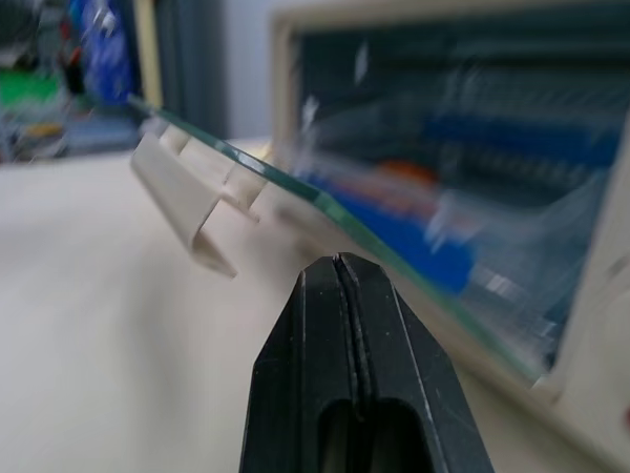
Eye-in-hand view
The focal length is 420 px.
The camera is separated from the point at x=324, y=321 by 6.8 cm.
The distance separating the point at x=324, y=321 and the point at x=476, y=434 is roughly 2.7 cm.
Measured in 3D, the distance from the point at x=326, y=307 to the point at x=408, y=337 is 1.5 cm.
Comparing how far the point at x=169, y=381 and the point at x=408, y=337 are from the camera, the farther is the point at x=169, y=381.
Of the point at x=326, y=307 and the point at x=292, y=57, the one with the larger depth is the point at x=292, y=57.
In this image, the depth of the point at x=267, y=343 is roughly 6.8 cm.
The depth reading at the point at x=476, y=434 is 5.7 cm.
